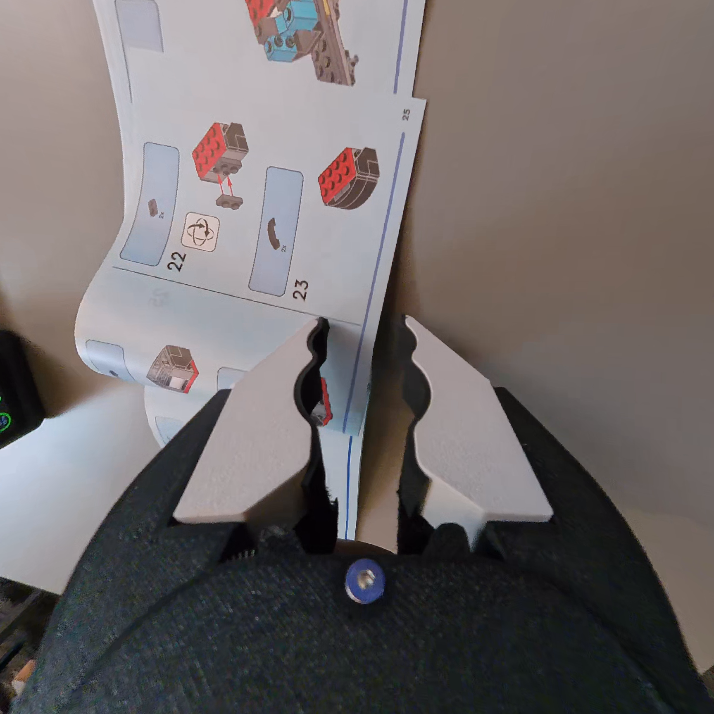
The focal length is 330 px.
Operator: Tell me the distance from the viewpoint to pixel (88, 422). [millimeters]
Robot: I'd estimate 238mm.
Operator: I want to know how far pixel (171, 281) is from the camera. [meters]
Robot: Somewhere near 0.162m.
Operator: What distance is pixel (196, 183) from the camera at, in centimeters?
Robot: Estimated at 15.4cm.
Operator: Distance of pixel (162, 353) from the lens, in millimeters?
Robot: Close to 162mm.
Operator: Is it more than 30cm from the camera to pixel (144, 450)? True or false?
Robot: false
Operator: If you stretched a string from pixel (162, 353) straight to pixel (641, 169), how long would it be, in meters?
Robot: 0.218m
